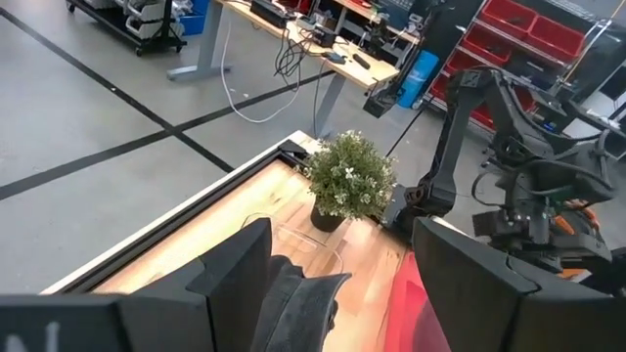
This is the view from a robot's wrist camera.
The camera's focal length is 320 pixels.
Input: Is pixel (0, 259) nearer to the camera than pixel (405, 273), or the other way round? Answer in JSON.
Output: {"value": "pixel (405, 273)"}
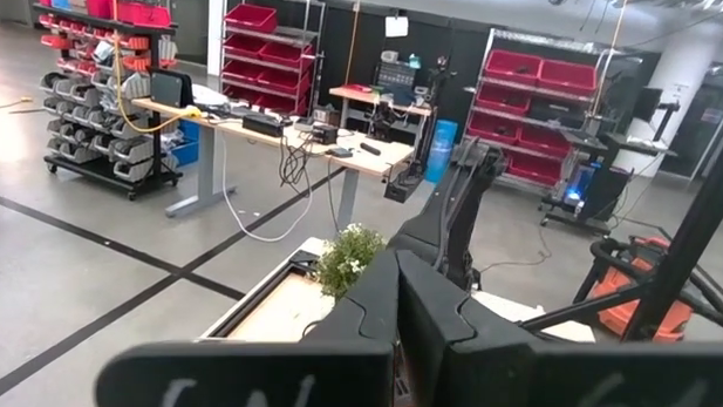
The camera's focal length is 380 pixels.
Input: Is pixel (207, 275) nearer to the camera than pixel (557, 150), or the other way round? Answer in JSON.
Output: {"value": "pixel (207, 275)"}
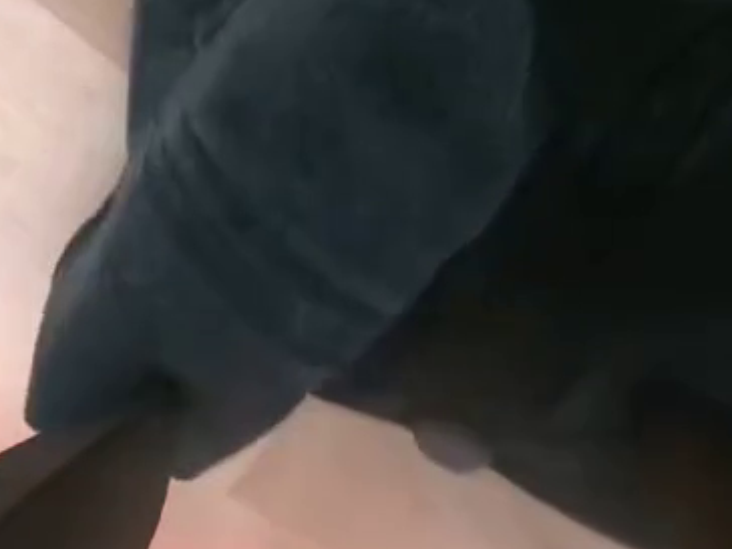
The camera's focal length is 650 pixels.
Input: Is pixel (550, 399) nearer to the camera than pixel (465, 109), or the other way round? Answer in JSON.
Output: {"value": "pixel (465, 109)"}
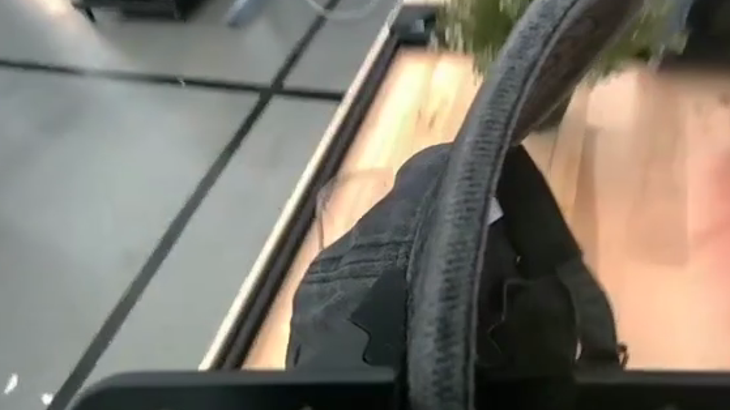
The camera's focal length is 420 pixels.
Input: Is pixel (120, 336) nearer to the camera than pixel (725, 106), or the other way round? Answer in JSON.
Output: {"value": "pixel (725, 106)"}
